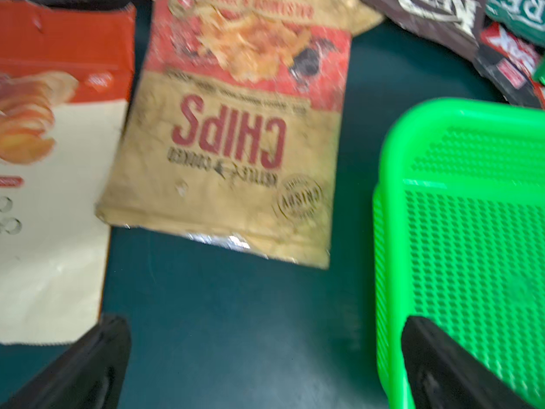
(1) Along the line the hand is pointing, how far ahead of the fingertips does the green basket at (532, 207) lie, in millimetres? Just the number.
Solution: 190
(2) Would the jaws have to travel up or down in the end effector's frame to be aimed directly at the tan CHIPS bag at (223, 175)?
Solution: down
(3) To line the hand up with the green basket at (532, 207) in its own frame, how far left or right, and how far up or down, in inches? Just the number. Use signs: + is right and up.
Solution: [10.9, -3.2]
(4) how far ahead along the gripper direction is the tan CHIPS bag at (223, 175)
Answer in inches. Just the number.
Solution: 7.0
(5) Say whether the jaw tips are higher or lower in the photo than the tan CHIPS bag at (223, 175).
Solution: Lower.
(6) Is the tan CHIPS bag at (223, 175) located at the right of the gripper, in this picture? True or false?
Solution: False.
